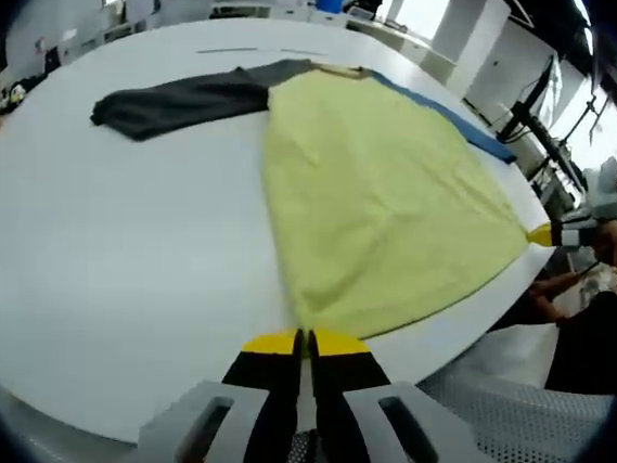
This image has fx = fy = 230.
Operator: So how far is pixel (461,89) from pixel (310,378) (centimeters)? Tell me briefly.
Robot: Around 477 centimetres, point to point.
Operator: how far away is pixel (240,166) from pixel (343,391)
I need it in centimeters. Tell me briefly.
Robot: Roughly 17 centimetres.
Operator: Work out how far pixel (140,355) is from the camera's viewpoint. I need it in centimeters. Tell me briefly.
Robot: 9 centimetres or so.
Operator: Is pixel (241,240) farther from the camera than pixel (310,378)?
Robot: Yes.
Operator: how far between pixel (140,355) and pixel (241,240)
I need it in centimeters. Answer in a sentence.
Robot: My estimate is 10 centimetres.
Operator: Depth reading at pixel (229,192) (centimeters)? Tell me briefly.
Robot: Maybe 16 centimetres.
